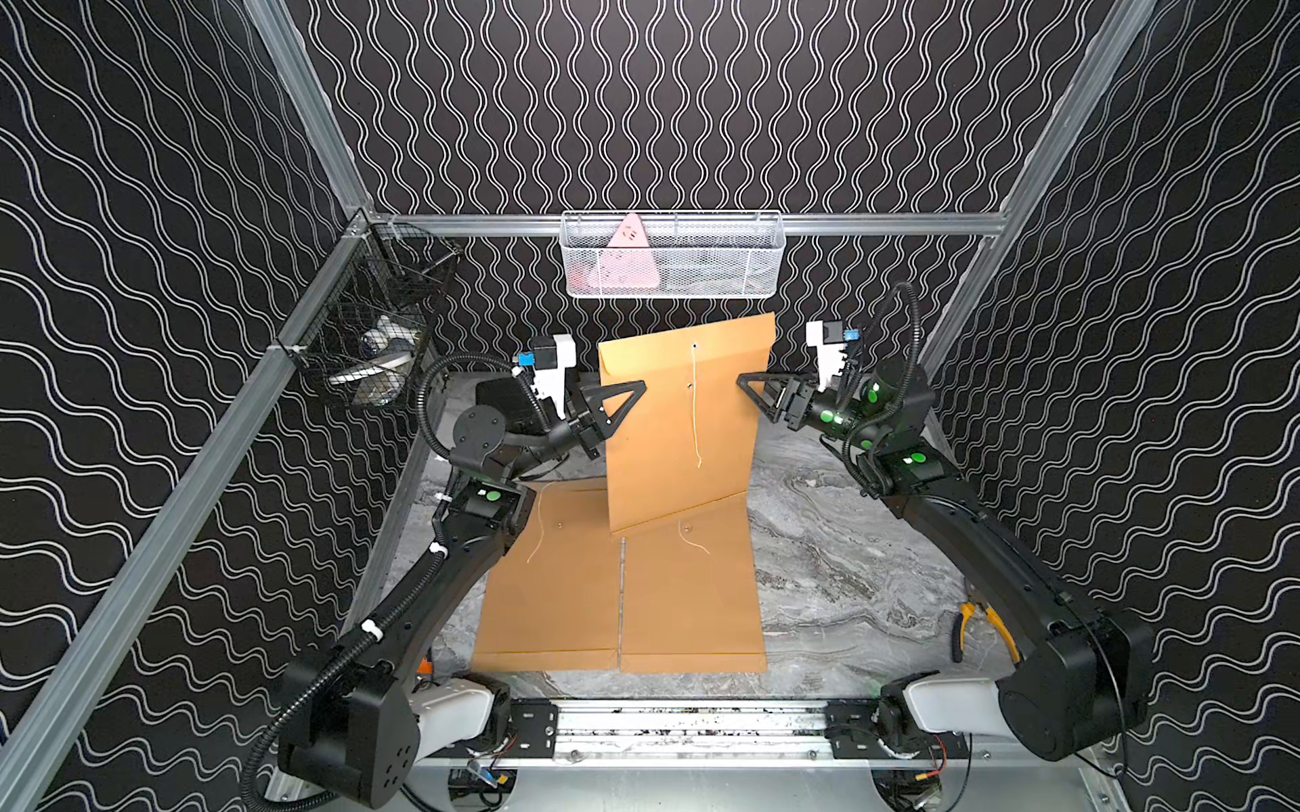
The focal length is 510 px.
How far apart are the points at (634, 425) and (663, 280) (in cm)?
37.2
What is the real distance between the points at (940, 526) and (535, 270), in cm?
87.9
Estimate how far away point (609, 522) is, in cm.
74.3
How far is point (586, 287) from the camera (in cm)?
92.2
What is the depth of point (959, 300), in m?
1.07
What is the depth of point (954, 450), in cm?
113.9
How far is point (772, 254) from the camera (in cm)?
86.8
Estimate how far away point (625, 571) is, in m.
0.91
